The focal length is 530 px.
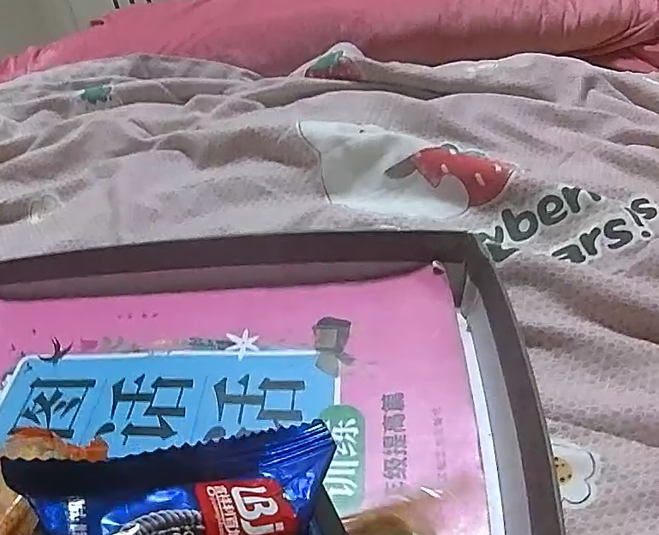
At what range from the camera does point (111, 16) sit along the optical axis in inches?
50.68

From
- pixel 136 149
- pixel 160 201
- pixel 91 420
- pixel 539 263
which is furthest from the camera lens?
pixel 136 149

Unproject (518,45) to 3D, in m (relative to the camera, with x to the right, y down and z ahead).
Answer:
(0.271, -0.304, 0.645)

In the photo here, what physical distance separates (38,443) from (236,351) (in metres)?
0.101

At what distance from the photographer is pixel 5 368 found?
0.239 meters

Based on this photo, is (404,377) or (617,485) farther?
(404,377)

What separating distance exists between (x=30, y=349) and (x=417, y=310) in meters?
0.205

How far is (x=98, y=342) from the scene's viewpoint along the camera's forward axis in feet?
0.831

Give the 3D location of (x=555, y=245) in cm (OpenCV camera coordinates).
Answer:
(13.1, -1.7, 28.4)

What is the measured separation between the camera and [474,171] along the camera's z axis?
0.315 metres

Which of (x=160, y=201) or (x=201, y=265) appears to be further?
(x=160, y=201)

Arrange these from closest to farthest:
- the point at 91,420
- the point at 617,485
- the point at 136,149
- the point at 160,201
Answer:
1. the point at 617,485
2. the point at 91,420
3. the point at 160,201
4. the point at 136,149

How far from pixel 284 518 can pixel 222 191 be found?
30.3 cm

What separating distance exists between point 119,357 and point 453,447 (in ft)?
0.536

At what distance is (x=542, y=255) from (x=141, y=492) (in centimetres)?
25.5

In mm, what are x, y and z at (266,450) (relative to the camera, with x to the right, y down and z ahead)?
(-13, 39, 107)

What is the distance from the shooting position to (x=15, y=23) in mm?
2391

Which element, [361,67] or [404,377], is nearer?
[404,377]

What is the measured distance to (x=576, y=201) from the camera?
0.283 meters

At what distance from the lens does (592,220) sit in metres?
0.274

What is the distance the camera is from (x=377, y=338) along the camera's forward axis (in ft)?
0.794

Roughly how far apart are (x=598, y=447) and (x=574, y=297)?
8.0 centimetres

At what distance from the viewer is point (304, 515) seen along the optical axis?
0.096 metres
